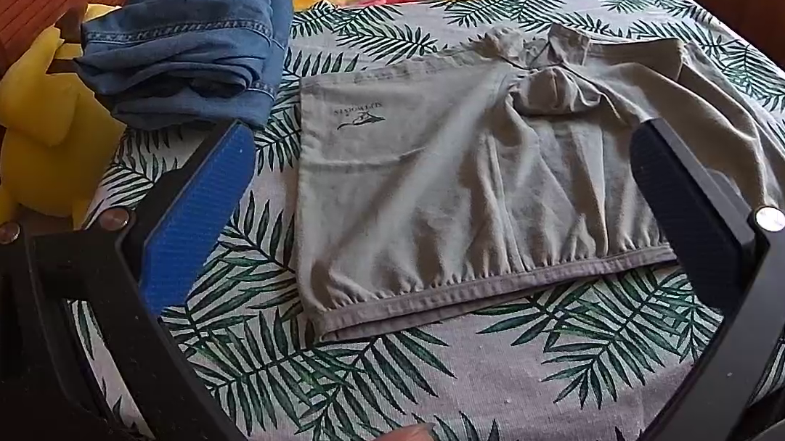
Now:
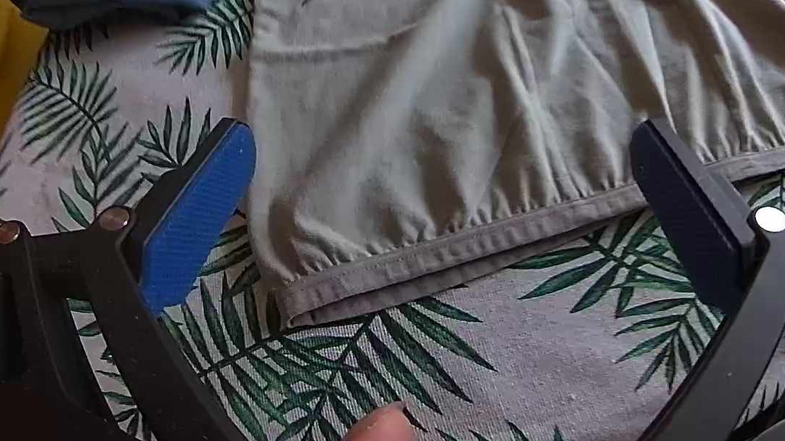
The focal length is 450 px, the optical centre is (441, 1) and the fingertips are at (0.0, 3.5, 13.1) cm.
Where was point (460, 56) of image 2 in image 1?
[452, 171]
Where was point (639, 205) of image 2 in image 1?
[569, 278]
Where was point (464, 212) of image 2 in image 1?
[442, 276]
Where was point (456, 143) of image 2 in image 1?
[442, 232]
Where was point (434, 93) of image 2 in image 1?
[431, 197]
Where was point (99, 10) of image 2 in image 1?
[180, 120]
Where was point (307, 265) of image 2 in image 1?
[336, 302]
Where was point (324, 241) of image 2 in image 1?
[348, 288]
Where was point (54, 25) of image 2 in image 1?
[137, 125]
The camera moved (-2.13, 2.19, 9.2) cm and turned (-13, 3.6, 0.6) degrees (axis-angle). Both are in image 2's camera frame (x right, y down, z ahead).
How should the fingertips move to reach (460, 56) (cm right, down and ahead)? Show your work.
In image 1: (452, 171)
Lens distortion: small
Without the rotation = (452, 171) rotated by (13, -3.6, -0.6) degrees = (425, 62)
Parallax in x = 425 - 460 = -35 px
Pixels from centre = 425 - 441 = -16 px
Depth = (focal length * move right - pixels from centre * move ahead) / parallax = (450 * (-2.13) - (-16) * 9.2) / (-35) = (-958.5 - (-147.2)) / (-35) = -811.3 / (-35) = 23.2 cm
Right of the camera = (x - centre x) * depth / focal length = (460 - 441) * 23.2 / 450 = 1.0 cm
Down from the camera = (y - centre y) * depth / focal length = (56 - 1) * 23.2 / 450 = 2.8 cm
Offset = (right, down, depth) - fingertips = (1.0, 2.8, 23.2) - (0.0, 3.5, 13.1) = (1.0, -0.7, 10.1) cm
Between the fingers? no
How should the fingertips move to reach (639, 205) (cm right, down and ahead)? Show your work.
In image 1: (569, 278)
Lens distortion: significant, but it mostly cancels in the depth
Without the rotation = (569, 278) rotated by (13, -3.6, -0.6) degrees = (530, 149)
Parallax in x = 530 - 639 = -109 px
Pixels from centre = 530 - 441 = 89 px
Depth = (focal length * move right - pixels from centre * move ahead) / parallax = (450 * (-2.13) - 89 * 9.2) / (-109) = (-958.5 - 818.8) / (-109) = -1777.3 / (-109) = 16.3 cm
Right of the camera ~ 8.4 cm
Down from the camera ~ 8.7 cm
Offset = (right, down, depth) - fingertips = (8.4, 8.7, 16.3) - (0.0, 3.5, 13.1) = (8.4, 5.2, 3.2) cm
Between the fingers? no
